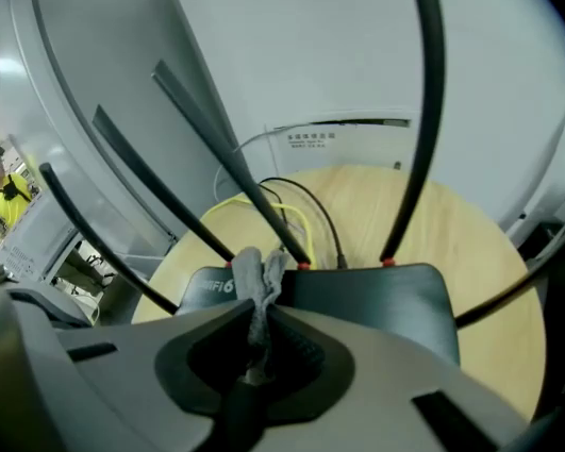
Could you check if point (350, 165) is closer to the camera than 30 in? yes
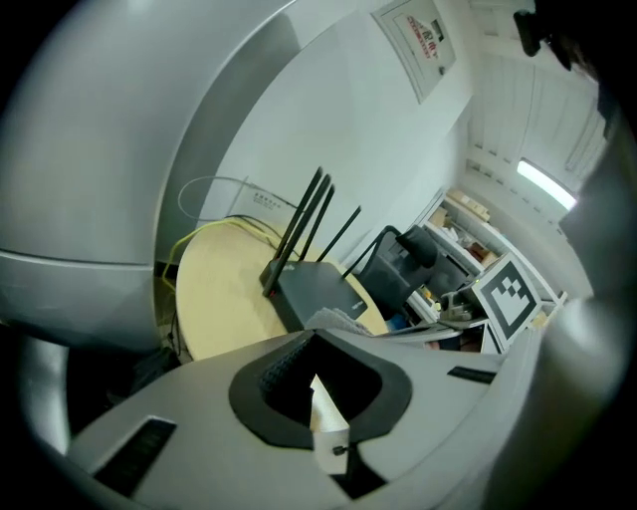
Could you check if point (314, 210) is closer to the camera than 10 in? yes
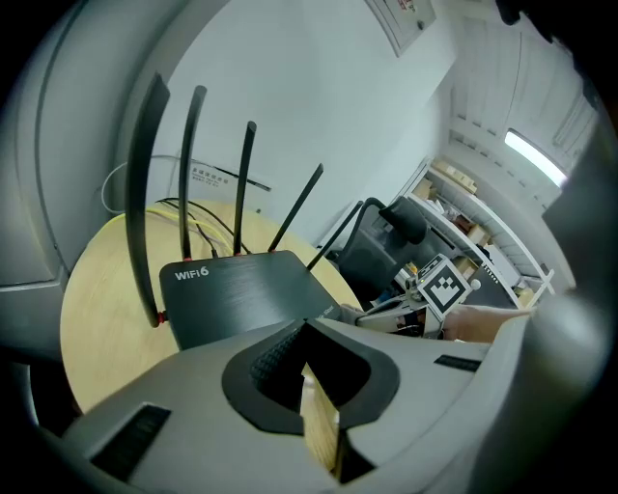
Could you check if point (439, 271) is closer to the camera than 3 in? no
